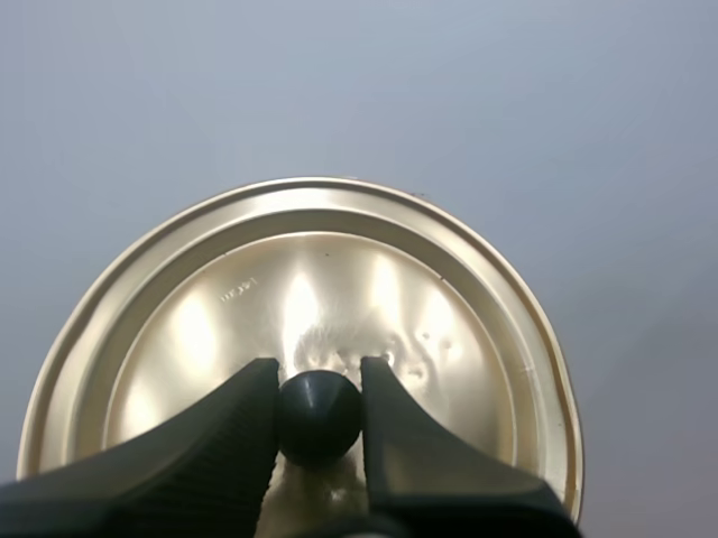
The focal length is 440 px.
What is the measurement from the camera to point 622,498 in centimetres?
43.0

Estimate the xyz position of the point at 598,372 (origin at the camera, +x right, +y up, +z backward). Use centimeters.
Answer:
(20.1, -9.1, -37.6)

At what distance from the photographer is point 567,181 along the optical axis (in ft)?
1.036

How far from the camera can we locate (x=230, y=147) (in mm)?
284

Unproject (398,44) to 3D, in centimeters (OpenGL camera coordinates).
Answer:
(2.1, 14.6, -28.3)

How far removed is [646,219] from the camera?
338 mm

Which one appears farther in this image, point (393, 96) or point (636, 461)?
point (636, 461)

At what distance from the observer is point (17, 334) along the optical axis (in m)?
0.277

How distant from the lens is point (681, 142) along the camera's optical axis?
1.064 feet

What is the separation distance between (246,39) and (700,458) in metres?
0.558

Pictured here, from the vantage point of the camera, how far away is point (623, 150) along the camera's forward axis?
0.317 m

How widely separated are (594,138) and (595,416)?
245mm

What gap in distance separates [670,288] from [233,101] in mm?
373

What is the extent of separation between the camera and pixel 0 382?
0.281 m

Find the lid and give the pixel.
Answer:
(338,270)

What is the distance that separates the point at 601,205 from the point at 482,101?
0.124 meters
